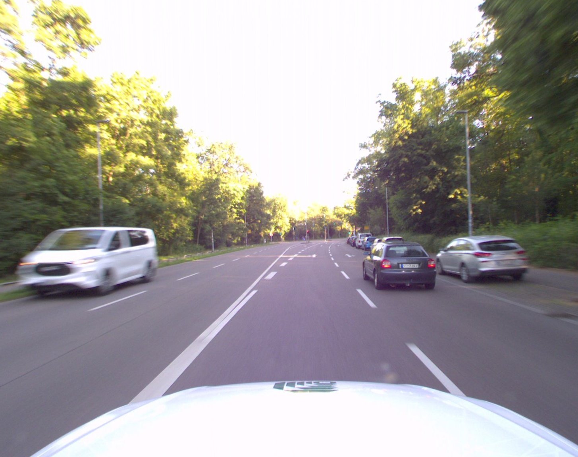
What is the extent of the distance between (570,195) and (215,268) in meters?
35.8

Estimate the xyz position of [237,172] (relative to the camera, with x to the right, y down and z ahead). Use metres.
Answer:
(-9.27, -10.12, 70.91)

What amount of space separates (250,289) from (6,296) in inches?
255

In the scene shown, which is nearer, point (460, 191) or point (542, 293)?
point (542, 293)

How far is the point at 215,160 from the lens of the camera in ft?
229

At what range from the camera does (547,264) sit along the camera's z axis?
1500 centimetres

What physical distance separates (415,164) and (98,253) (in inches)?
954

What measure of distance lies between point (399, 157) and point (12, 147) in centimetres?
2309

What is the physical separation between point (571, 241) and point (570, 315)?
1002 cm

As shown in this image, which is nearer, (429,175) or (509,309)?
(509,309)

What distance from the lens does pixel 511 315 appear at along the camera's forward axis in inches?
278

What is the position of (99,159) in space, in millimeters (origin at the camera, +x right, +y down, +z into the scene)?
(-13623, -4845, 28173)

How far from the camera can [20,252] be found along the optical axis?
16463mm

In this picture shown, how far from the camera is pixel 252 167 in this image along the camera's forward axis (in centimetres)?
7066

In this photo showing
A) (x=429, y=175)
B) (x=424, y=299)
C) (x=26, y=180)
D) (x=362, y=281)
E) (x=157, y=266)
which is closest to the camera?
(x=424, y=299)

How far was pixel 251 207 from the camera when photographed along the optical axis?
262 feet

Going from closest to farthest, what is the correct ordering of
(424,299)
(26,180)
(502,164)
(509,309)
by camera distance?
1. (509,309)
2. (424,299)
3. (26,180)
4. (502,164)

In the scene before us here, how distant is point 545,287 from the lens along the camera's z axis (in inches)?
401

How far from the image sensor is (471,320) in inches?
265

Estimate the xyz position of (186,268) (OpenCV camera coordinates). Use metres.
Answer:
(-5.28, 2.05, 20.11)

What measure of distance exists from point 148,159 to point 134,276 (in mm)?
16221

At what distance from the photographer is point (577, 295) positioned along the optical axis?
8.92 metres

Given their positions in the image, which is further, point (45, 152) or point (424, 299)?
point (45, 152)
